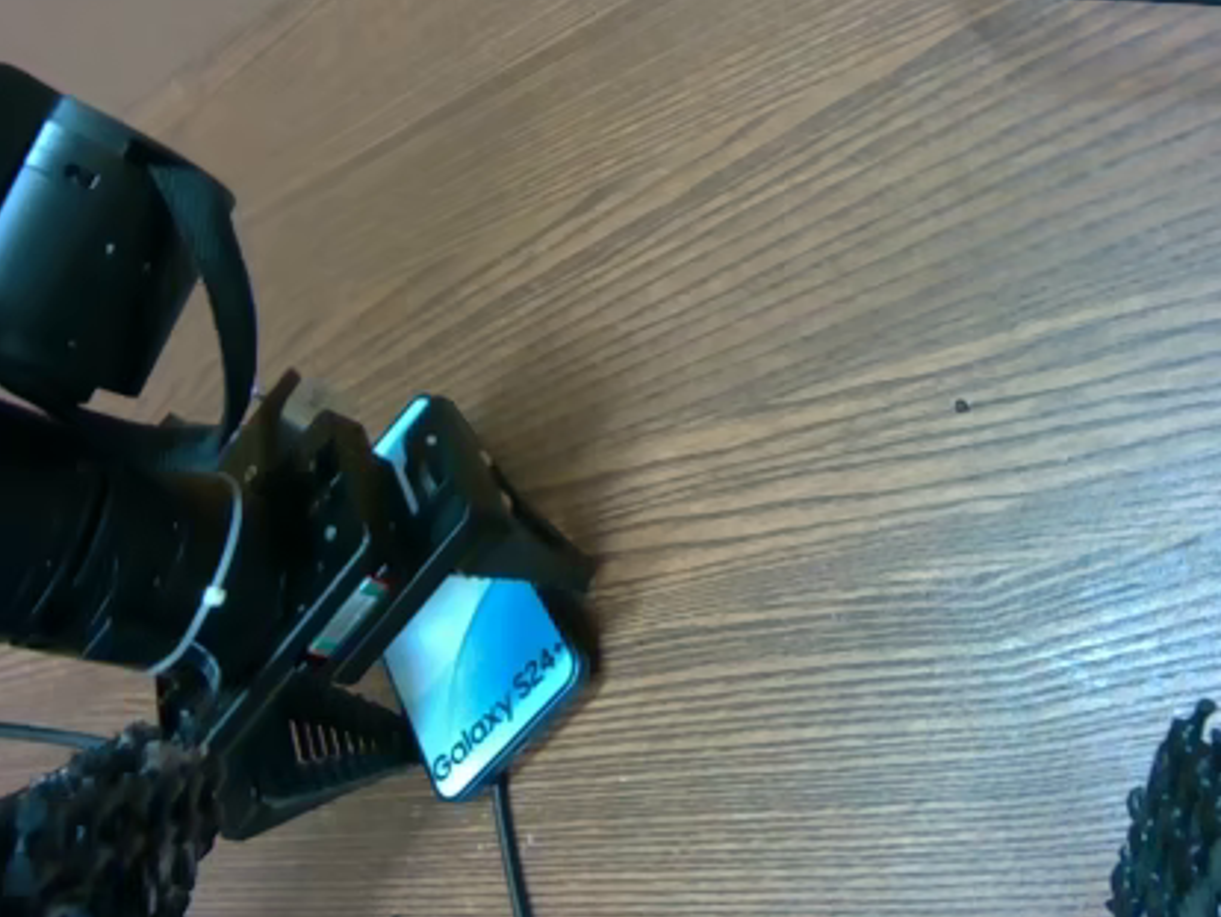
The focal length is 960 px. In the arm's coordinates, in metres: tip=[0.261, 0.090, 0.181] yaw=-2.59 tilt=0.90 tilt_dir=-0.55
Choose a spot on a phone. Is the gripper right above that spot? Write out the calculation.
Phone: at (485, 659)
Going straight down, the gripper lands at: (1041, 781)
Error right in the image ≈ -0.185 m
Error up in the image ≈ 0.040 m
Image right, in the arm's axes = (cos(yaw), sin(yaw)) = (cos(-2.59), sin(-2.59)) = (-0.852, -0.524)
Image up, in the arm's axes = (-sin(yaw), cos(yaw)) = (0.524, -0.852)
Move = error right * image right + error up * image up = -0.185 * (-0.852, -0.524) + 0.040 * (0.524, -0.852) = (0.179, 0.063) m
New position = tip + move = (0.261, 0.090) + (0.179, 0.063) = (0.440, 0.153) m
Distance to move = sqrt(0.179^2 + 0.063^2) = 0.190 m
Lined up (within 0.02 m)? 0.190 >= 0.02, so no
